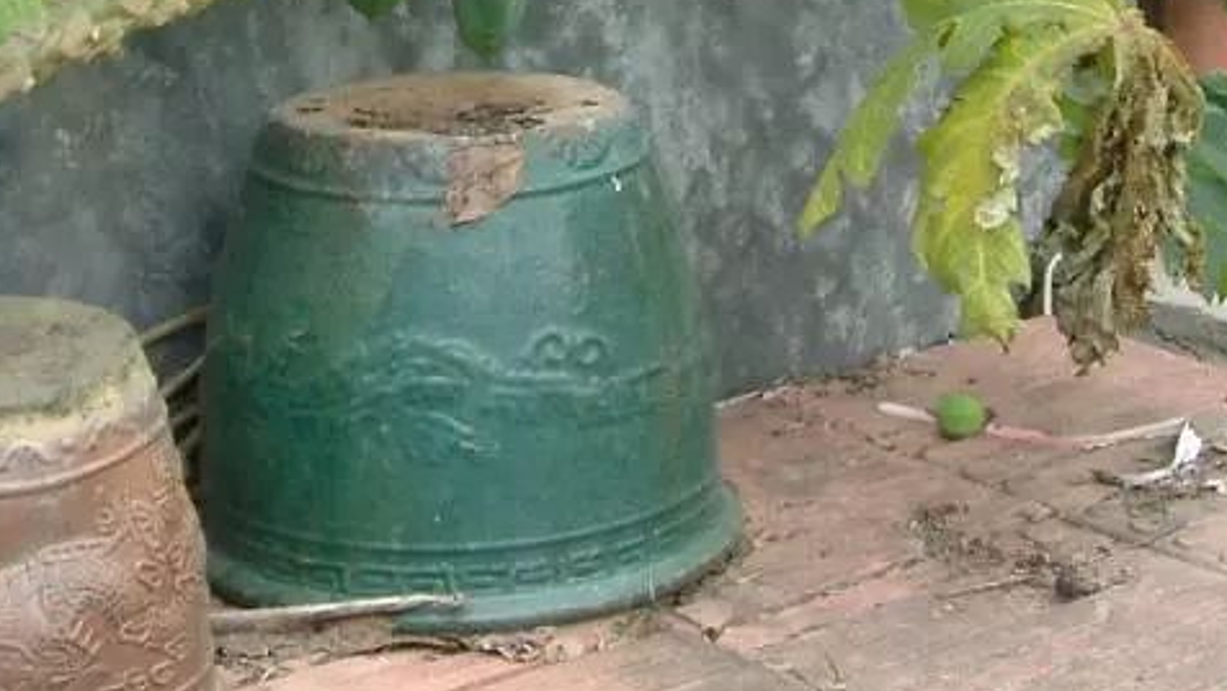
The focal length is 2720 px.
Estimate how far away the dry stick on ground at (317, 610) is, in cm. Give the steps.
Opposite edges: (210, 621), (457, 604)
Physical size ≈ 33.2 cm
Apparent size = √((457 - 210)² + (621 - 604)²) = 248 px
Distance from the camera = focal length · physical size / apparent size = 2720 · 33.2 / 248 = 364.1 cm
